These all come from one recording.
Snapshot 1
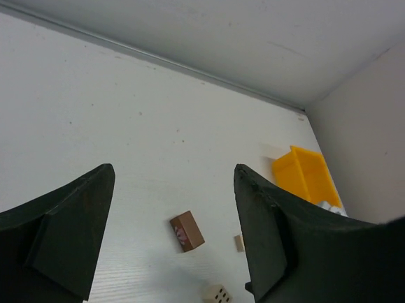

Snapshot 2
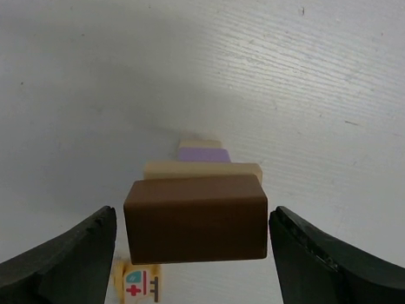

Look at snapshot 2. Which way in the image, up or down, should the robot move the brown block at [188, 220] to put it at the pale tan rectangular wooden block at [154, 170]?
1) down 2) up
2
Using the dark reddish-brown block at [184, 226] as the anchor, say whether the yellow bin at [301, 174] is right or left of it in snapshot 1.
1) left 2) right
2
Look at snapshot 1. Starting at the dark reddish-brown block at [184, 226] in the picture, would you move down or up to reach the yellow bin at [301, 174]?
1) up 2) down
1
